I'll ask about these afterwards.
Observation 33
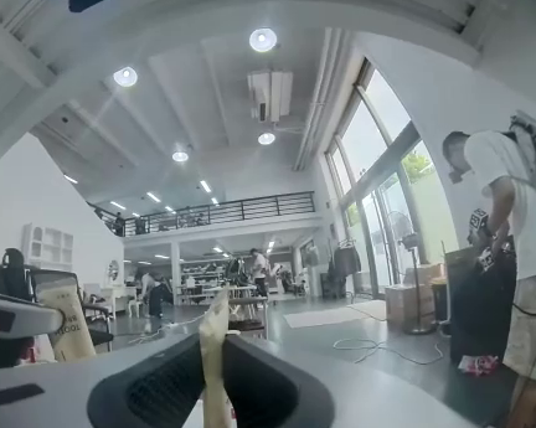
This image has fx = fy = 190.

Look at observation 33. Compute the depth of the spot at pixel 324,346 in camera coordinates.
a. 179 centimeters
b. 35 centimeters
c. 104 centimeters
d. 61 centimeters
a

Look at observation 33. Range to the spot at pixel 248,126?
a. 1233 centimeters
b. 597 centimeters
b

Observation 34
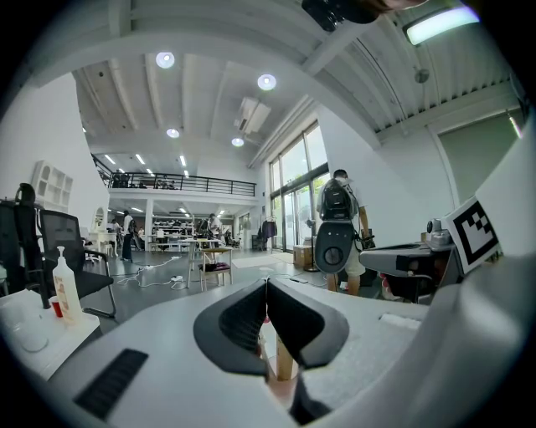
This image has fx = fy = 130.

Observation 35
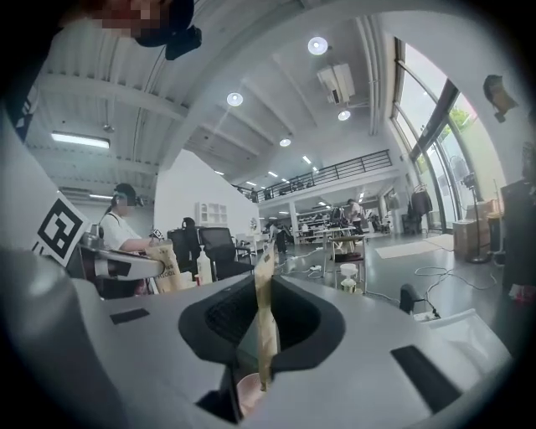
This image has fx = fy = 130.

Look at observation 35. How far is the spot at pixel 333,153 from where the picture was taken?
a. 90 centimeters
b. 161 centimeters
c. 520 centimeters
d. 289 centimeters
c

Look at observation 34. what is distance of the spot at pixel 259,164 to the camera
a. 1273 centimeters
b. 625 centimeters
b

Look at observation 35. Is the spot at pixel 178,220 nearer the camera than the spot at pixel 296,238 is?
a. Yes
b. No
a

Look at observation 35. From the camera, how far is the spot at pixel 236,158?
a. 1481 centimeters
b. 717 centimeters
b

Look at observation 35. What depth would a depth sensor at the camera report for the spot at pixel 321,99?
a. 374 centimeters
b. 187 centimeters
a

